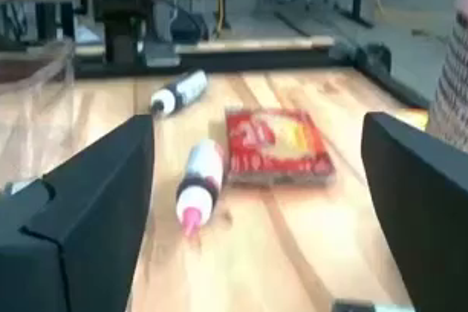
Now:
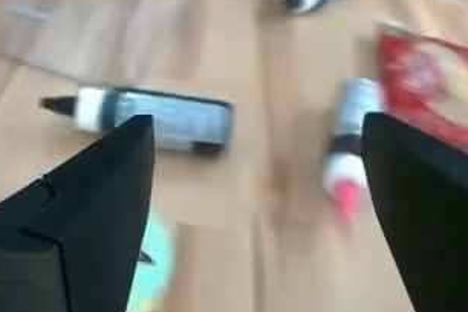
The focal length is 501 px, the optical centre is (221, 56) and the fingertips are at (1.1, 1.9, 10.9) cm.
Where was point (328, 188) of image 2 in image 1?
[178, 217]
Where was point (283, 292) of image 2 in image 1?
[146, 297]
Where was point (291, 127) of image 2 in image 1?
[155, 189]
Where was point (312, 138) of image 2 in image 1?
[172, 193]
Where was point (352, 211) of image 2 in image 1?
[197, 227]
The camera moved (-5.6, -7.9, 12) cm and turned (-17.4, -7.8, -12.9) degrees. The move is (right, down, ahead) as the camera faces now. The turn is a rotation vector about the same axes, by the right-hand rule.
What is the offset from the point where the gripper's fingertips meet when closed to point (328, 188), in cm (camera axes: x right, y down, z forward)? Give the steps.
In image 1: (178, 217)
Lens distortion: small
Corrected for the turn = (178, 217) rotated by (17.4, 7.8, 12.9) degrees = (230, 55)
Parallax in y = 55 − 188 = -133 px
Pixels from centre = 55 − 56 = -1 px
Depth = (focal length × move down − pixels from centre × move ahead) / parallax = (501 × (-7.9) − (-1) × 12) / (-133) = (-3957.9 − (-12)) / (-133) = -3945.9 / (-133) = 29.7 cm
Right of the camera = (x − centre x) × depth / focal length = (328 − 221) × 29.7 / 501 = 6.3 cm
Down from the camera = (y − centre y) × depth / focal length = (188 − 56) × 29.7 / 501 = 7.8 cm
From the fingertips = (right, down, depth) − fingertips = (6.3, 7.8, 29.7) − (1.1, 1.9, 10.9) = (5.2, 5.9, 18.8) cm
Between the fingers? no
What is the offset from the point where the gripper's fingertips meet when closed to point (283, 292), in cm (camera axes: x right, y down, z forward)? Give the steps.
In image 1: (146, 297)
Lens distortion: small
Corrected for the turn = (146, 297) rotated by (17.4, 7.8, 12.9) degrees = (188, 115)
Parallax in y = 115 − 292 = -177 px
Pixels from centre = 115 − 56 = 59 px
Depth = (focal length × move down − pixels from centre × move ahead) / parallax = (501 × (-7.9) − 59 × 12) / (-177) = (-3957.9 − 708) / (-177) = -4665.9 / (-177) = 26.4 cm
Right of the camera ≈ 3.3 cm
Down from the camera ≈ 12.6 cm
From the fingertips = (right, down, depth) − fingertips = (3.3, 12.6, 26.4) − (1.1, 1.9, 10.9) = (2.2, 10.7, 15.5) cm
Between the fingers? no
